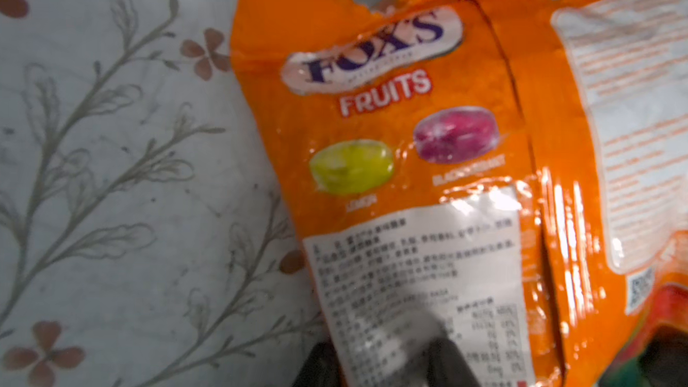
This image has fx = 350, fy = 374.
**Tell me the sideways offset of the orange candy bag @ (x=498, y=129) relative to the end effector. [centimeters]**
2.6 cm right

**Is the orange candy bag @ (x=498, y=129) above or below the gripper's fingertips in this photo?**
above

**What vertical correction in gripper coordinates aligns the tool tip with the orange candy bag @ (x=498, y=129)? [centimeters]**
6.0 cm up

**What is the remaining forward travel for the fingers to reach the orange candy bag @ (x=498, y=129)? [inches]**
0.3 in

